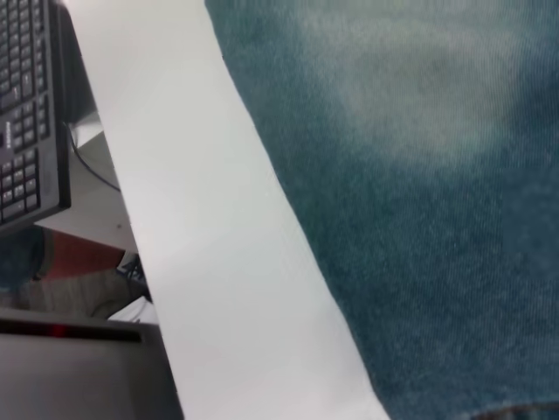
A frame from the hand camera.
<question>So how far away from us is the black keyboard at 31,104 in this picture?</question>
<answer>63.9 cm or so.</answer>
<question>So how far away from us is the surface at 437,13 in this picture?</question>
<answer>23.9 cm or so.</answer>
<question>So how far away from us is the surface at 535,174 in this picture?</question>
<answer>20.4 cm or so.</answer>
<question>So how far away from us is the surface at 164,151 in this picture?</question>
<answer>29.0 cm or so.</answer>
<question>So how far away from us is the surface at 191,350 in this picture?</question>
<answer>25.2 cm or so.</answer>
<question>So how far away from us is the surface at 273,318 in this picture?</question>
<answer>23.8 cm or so.</answer>
